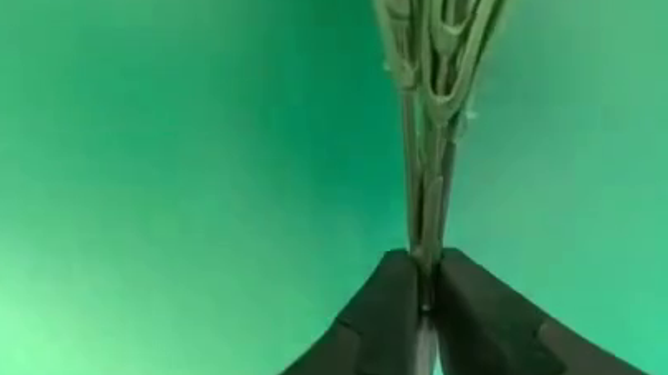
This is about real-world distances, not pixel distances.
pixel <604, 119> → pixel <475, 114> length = 33 mm.
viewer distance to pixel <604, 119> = 125 mm.
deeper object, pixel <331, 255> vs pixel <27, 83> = Pixel <331, 255>.
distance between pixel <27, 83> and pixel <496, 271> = 120 mm.
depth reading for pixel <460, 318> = 81 mm.
